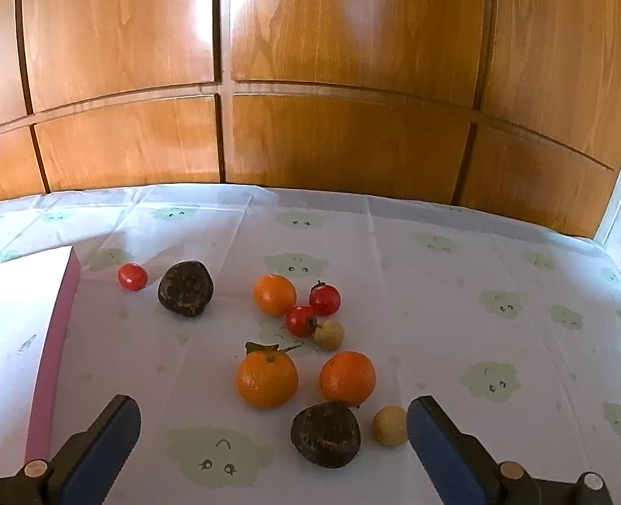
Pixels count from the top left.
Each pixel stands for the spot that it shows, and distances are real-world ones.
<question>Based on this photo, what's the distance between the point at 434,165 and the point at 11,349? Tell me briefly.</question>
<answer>approx 24.0 inches</answer>
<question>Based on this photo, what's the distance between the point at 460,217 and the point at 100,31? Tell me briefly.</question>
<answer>approx 25.6 inches</answer>
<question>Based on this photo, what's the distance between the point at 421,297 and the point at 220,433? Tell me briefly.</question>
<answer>approx 9.4 inches</answer>
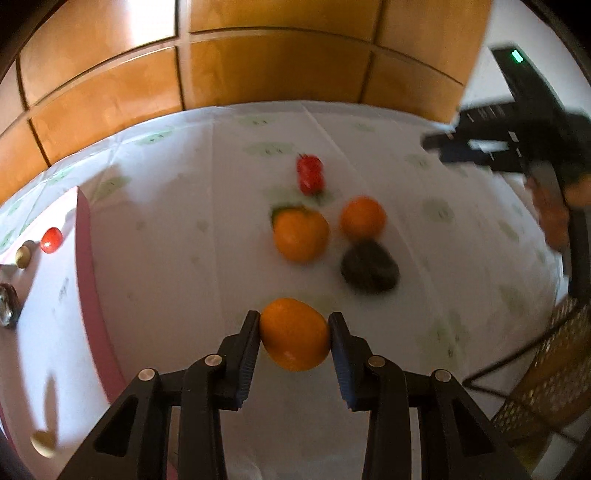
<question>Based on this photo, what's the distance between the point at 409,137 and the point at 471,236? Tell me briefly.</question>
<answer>approx 10.0 inches</answer>
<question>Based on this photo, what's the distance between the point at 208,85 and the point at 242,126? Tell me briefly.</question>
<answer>approx 6.2 inches</answer>
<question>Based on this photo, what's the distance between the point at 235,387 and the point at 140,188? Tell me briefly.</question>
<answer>approx 9.4 inches</answer>
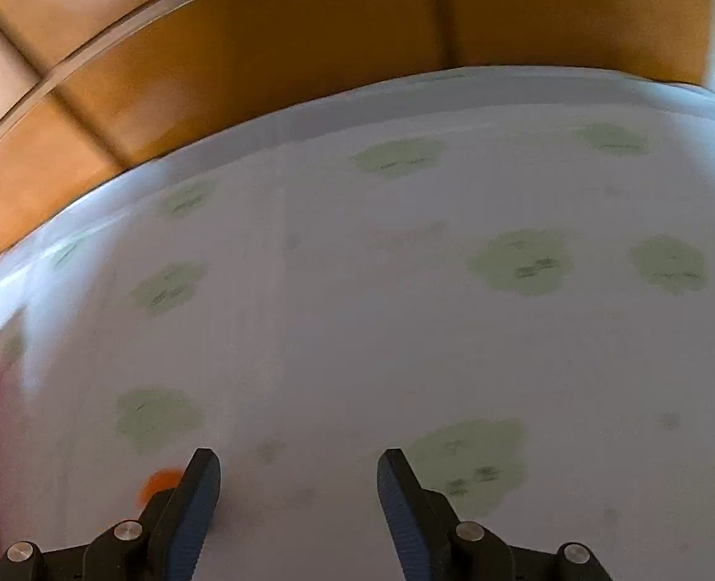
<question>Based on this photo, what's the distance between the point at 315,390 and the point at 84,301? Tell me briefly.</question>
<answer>approx 9.4 inches</answer>
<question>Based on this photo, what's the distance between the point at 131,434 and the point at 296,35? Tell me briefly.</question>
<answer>approx 14.2 inches</answer>
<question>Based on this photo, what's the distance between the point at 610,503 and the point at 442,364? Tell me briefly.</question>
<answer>approx 4.4 inches</answer>
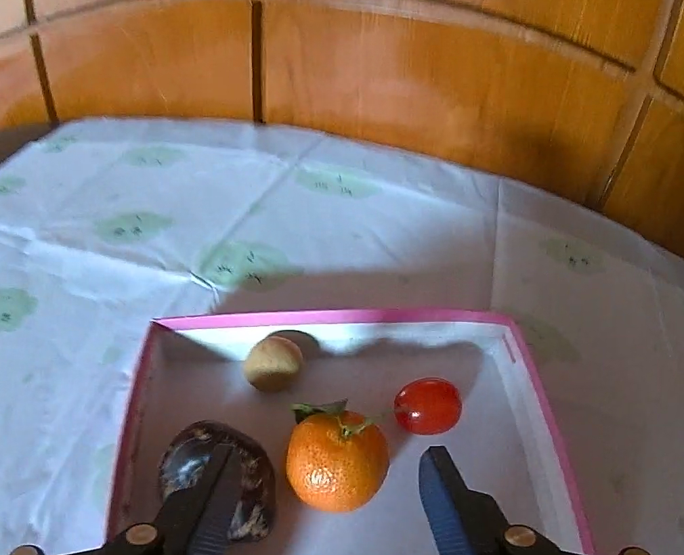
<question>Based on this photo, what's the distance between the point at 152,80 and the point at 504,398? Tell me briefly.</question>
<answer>approx 20.6 inches</answer>
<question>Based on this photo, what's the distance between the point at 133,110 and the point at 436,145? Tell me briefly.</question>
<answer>approx 15.7 inches</answer>
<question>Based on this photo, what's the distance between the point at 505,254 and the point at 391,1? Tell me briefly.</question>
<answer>approx 10.3 inches</answer>
